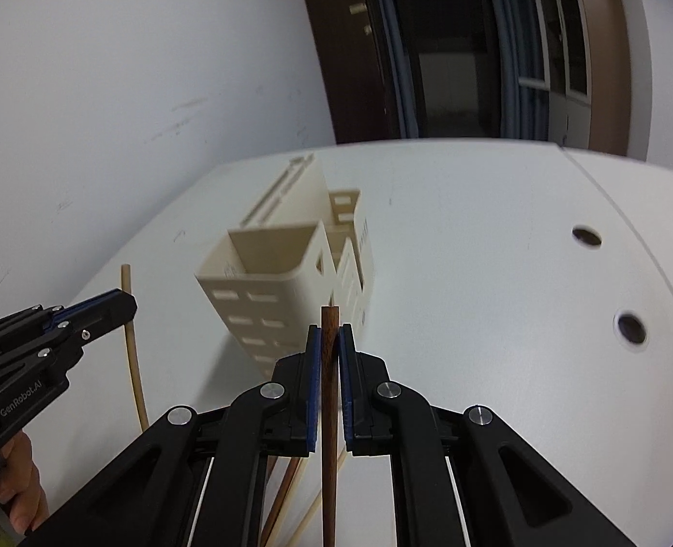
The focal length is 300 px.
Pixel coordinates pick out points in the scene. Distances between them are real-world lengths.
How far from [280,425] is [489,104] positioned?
3.51m

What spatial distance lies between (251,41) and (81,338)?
163.1 centimetres

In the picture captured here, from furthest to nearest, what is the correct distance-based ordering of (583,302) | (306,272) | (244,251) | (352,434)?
1. (583,302)
2. (244,251)
3. (306,272)
4. (352,434)

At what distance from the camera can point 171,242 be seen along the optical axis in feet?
2.04

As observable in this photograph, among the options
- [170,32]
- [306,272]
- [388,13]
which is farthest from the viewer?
[388,13]

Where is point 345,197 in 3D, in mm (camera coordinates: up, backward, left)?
(90, -346, -11)

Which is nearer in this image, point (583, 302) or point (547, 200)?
point (583, 302)

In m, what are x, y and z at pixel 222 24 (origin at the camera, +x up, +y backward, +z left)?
(1.147, -0.932, 0.522)

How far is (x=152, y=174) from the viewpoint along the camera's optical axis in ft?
2.68

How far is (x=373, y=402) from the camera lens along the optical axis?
0.272 feet

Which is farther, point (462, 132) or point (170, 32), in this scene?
point (462, 132)

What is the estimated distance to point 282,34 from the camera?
1375 millimetres

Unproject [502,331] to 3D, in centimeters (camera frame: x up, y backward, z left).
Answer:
(-6.6, -29.1, -18.5)

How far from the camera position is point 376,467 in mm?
215

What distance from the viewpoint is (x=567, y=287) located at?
30.6 centimetres

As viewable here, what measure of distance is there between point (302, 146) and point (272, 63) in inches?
22.97

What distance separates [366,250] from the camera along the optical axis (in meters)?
0.35

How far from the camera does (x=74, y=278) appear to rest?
59.0 cm

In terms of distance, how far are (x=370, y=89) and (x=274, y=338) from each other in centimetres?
224.9

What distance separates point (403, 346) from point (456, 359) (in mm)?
60

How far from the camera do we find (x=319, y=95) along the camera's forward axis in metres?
1.93

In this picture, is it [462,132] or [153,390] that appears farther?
[462,132]

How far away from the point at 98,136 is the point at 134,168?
0.573 feet
